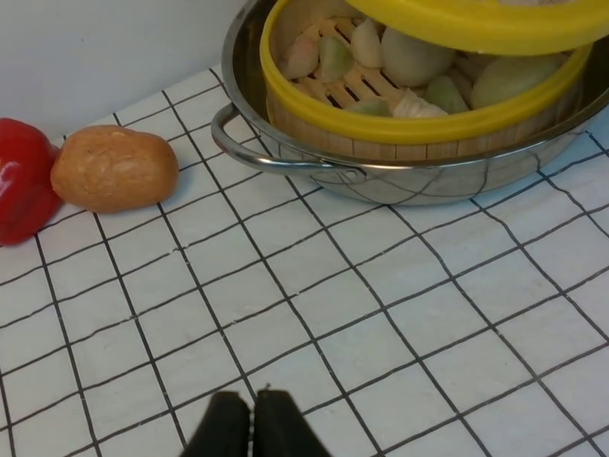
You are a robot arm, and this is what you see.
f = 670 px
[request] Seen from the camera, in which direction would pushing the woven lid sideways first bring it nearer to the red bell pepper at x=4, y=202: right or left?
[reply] Left.
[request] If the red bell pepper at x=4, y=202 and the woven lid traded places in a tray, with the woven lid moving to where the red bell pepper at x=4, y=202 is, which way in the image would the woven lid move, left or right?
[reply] Left.
